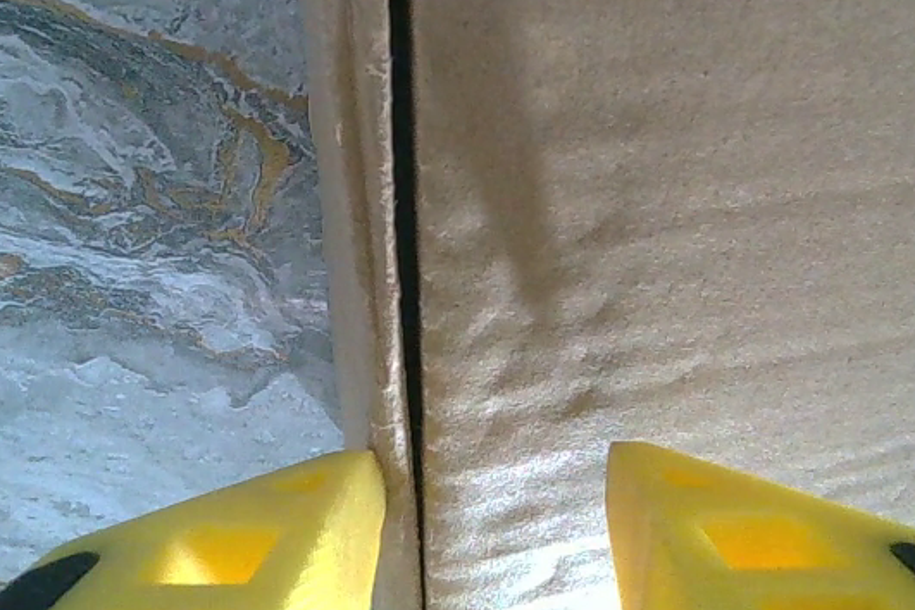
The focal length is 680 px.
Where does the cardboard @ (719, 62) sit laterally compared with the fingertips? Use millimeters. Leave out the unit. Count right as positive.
43
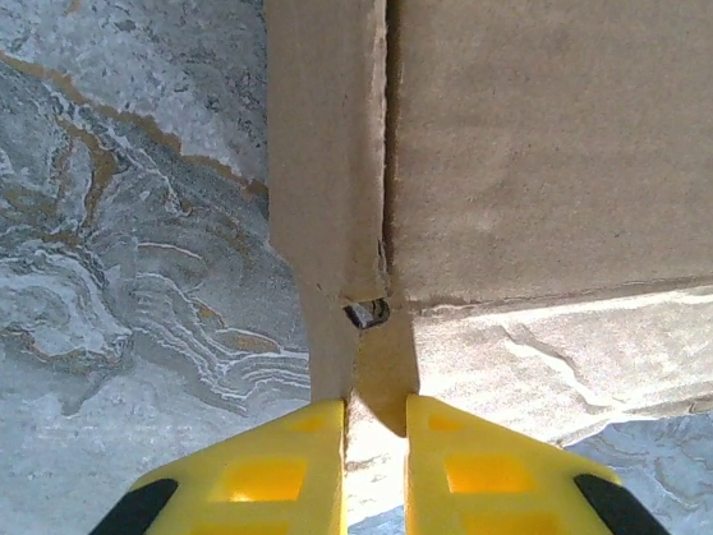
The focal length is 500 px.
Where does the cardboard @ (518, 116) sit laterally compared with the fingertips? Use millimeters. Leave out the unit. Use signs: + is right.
27
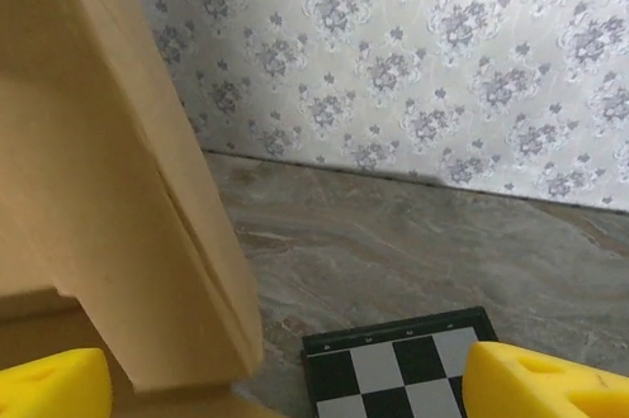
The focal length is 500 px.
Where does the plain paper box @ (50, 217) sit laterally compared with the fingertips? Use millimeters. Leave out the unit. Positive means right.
-71
